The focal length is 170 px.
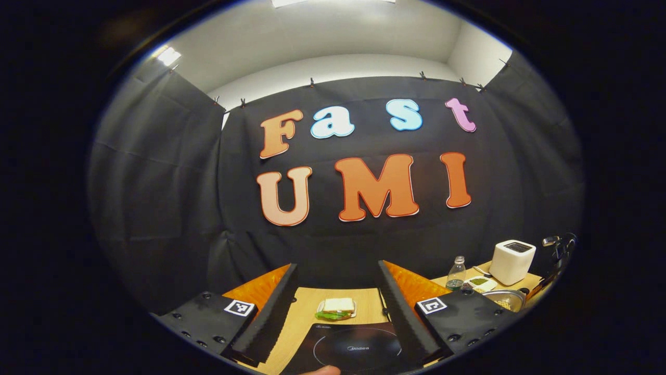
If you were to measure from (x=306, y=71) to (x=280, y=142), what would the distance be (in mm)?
2011

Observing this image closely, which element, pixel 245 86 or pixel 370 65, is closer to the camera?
pixel 370 65

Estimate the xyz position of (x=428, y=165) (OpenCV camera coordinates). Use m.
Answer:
(0.421, -0.116, 0.632)

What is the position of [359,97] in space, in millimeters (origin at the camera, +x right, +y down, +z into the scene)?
(153, -592, 805)

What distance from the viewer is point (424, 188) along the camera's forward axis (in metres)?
0.625

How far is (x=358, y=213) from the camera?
2.232ft

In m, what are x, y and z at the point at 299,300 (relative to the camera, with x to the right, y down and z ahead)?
(-0.132, 0.505, 0.507)

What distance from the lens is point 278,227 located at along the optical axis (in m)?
0.763

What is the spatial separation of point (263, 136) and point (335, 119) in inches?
17.57

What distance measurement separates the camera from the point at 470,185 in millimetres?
561

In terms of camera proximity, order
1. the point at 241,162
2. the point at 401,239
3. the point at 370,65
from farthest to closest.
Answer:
the point at 370,65 > the point at 241,162 > the point at 401,239

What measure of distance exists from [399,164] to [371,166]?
125 millimetres

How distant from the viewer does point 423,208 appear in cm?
62.1

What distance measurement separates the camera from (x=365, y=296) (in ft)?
1.738

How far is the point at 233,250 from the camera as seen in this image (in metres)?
0.708

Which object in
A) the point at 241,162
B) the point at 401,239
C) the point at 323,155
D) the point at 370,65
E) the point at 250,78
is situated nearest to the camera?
the point at 401,239

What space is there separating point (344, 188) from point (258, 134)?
66.9 centimetres

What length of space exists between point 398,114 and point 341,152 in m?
0.378

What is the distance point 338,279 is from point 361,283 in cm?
10.8

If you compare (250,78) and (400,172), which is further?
(250,78)

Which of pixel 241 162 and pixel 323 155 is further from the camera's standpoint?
pixel 241 162

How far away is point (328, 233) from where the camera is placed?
27.92 inches

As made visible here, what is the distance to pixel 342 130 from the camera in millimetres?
774
